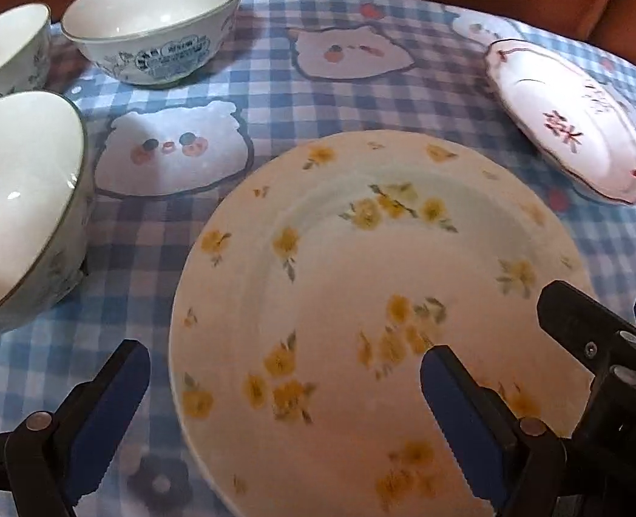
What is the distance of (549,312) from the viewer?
11.2 cm

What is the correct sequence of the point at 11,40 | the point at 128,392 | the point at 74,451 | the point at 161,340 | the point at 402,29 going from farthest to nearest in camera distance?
the point at 402,29 > the point at 11,40 > the point at 161,340 > the point at 128,392 > the point at 74,451

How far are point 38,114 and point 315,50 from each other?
208 mm

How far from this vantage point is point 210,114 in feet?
0.726

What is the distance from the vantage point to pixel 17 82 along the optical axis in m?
0.161

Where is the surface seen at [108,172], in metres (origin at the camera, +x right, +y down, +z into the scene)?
(-0.126, -0.052, 0.195)

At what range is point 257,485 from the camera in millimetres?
111

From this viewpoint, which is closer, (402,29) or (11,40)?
(11,40)

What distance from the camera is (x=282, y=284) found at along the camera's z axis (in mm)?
158

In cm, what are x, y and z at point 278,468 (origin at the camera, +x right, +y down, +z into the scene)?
(-1.2, 7.5, 11.7)

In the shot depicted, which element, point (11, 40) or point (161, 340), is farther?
point (11, 40)

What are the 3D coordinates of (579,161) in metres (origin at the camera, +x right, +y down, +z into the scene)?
(0.212, -0.074, 0.237)

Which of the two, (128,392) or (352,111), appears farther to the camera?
(352,111)

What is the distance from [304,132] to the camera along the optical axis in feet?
0.724

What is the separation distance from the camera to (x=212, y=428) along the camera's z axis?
118 millimetres

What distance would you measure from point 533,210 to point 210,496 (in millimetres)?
207

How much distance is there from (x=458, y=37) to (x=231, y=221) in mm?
303

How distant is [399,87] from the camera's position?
0.821 ft

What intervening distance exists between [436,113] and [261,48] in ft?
0.466

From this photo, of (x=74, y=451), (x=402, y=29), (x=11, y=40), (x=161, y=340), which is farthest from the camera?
(x=402, y=29)

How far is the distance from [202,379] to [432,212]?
0.133 metres

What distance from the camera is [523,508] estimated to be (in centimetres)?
4.9

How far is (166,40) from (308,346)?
17.3 centimetres
